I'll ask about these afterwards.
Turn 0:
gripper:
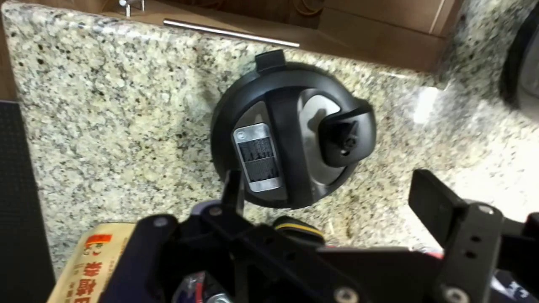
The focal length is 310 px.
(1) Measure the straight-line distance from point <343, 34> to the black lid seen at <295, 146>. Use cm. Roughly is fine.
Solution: 66
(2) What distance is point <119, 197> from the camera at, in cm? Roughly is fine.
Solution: 47
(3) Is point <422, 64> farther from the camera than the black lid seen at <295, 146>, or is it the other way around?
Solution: point <422, 64>
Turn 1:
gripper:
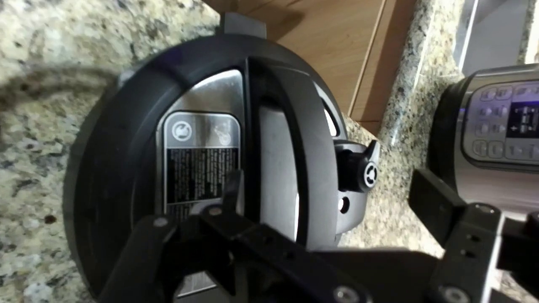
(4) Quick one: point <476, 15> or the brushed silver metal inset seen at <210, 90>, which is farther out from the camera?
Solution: point <476, 15>
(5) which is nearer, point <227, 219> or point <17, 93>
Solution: point <227, 219>
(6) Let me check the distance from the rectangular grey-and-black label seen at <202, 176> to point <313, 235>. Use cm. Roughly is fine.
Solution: 7
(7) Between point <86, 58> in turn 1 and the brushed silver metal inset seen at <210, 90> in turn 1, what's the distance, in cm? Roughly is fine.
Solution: 7
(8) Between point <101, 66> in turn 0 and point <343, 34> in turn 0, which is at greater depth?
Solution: point <343, 34> in turn 0
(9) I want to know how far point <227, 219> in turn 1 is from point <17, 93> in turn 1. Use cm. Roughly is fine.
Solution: 14
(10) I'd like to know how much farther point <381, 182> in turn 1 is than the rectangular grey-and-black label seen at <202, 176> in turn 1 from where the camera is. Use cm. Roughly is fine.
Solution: 21
